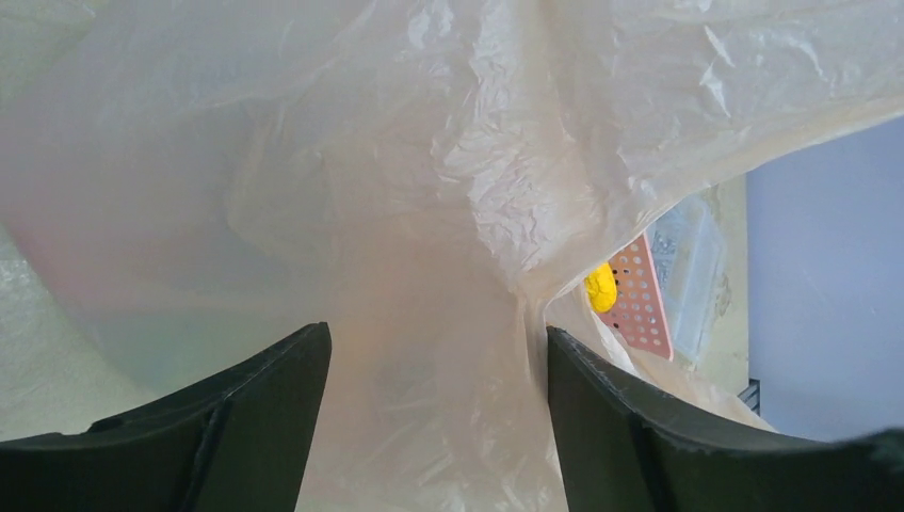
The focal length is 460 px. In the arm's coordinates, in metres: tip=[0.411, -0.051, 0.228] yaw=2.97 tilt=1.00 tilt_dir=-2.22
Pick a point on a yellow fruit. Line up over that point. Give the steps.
Yellow fruit: at (600, 286)
Where the gripper would land: (282, 298)
Gap right in the image ~ 0.326 m
Gap up in the image ~ 0.001 m
Image right, in the arm's axes = (cos(yaw), sin(yaw)) = (cos(2.97), sin(2.97)) = (-0.985, 0.171)
Image up, in the arm's axes = (-sin(yaw), cos(yaw)) = (-0.171, -0.985)
Move = gap right * image right + gap up * image up = 0.326 * (-0.985, 0.171) + 0.001 * (-0.171, -0.985) = (-0.321, 0.055) m
Target = tip + move = (0.411, -0.051) + (-0.321, 0.055) = (0.090, 0.004) m
Length of the move = sqrt((-0.321)**2 + 0.055**2) = 0.326 m
Lined up before the move (within 0.02 m)? 0.326 >= 0.02, so no
